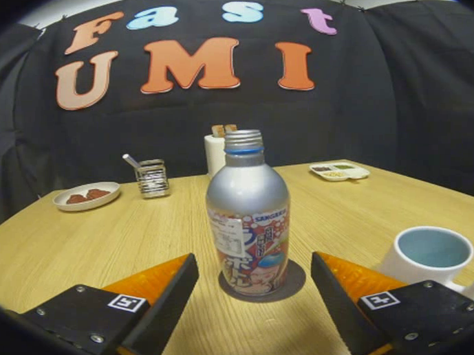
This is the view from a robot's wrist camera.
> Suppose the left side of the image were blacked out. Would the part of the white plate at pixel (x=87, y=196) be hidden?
yes
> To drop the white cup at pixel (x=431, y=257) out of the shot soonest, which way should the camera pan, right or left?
left
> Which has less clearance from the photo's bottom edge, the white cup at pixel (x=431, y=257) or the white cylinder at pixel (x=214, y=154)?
the white cup
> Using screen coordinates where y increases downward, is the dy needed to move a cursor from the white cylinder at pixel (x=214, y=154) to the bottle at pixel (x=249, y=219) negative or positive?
positive
